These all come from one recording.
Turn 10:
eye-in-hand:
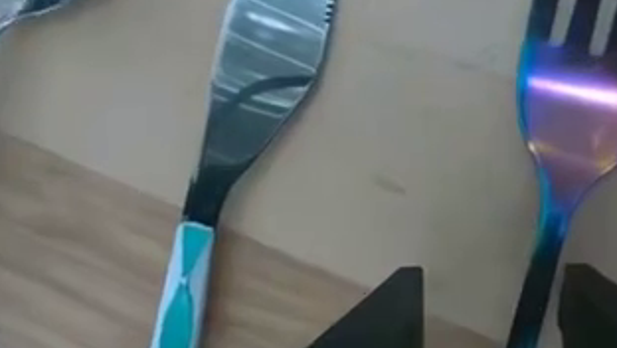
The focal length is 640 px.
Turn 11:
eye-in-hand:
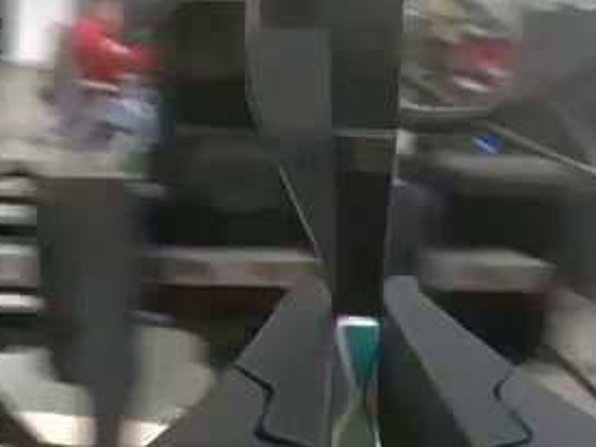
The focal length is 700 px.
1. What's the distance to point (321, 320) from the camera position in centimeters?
9
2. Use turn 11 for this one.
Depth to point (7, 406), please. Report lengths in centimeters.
59
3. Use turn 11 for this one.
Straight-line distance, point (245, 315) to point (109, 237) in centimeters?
4
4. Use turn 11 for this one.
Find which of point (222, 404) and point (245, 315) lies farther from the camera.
point (245, 315)
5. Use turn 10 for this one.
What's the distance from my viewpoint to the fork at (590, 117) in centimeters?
9
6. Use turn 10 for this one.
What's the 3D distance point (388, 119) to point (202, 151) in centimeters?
3
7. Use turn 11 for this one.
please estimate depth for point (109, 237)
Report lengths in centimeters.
18
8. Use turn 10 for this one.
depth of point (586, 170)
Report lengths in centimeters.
9
